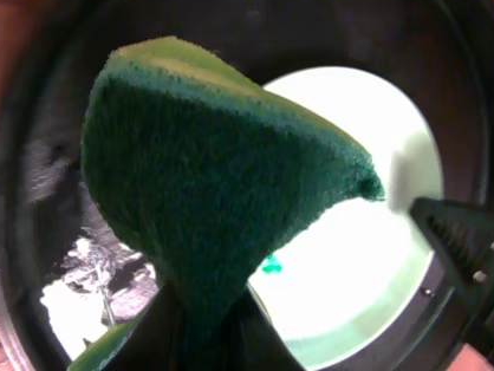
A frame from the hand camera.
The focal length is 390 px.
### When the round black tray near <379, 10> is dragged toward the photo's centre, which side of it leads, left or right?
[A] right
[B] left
B

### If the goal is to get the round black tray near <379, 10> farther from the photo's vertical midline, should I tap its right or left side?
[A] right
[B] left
B

